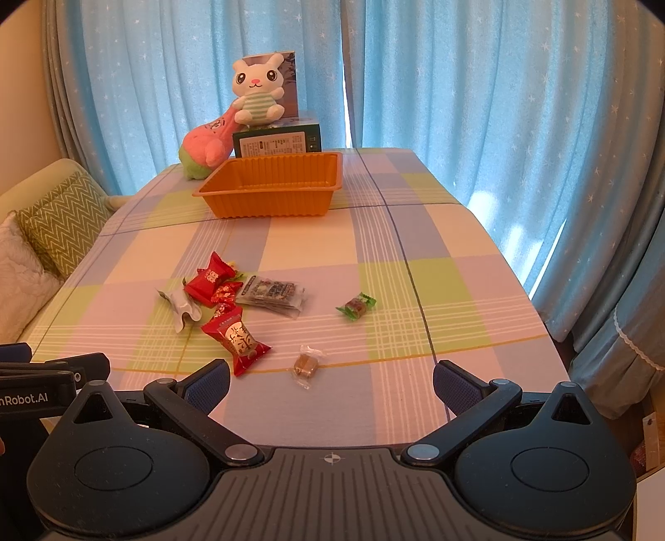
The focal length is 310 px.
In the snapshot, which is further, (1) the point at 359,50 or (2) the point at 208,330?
(1) the point at 359,50

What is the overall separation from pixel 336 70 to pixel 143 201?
0.65 meters

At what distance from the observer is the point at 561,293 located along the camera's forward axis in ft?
3.62

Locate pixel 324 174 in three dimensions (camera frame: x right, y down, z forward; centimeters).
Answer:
(-1.3, -24.9, 65.6)

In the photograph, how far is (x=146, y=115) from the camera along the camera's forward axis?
98.8cm

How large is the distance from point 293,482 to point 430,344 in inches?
12.30

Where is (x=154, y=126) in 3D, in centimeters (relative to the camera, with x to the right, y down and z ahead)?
(-73.1, -67.4, 101.9)

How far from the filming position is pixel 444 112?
2.642ft

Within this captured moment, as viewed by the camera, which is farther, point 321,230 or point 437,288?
point 321,230

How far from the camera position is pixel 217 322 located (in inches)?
12.60

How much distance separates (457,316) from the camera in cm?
36.3

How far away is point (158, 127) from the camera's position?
3.338ft

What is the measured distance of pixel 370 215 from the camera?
21.86 inches

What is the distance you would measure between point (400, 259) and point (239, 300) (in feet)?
0.78

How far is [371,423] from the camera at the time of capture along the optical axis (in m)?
0.27

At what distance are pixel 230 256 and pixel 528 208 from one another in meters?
0.96

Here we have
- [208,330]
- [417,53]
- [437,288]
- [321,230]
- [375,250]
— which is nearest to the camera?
[208,330]

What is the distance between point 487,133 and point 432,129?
179 mm

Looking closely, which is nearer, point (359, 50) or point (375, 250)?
point (375, 250)

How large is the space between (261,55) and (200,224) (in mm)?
460

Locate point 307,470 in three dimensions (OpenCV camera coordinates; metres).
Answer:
(-0.004, 0.035, 0.052)

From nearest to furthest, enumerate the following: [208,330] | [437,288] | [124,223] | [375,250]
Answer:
[208,330] < [437,288] < [375,250] < [124,223]

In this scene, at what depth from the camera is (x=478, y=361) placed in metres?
0.31
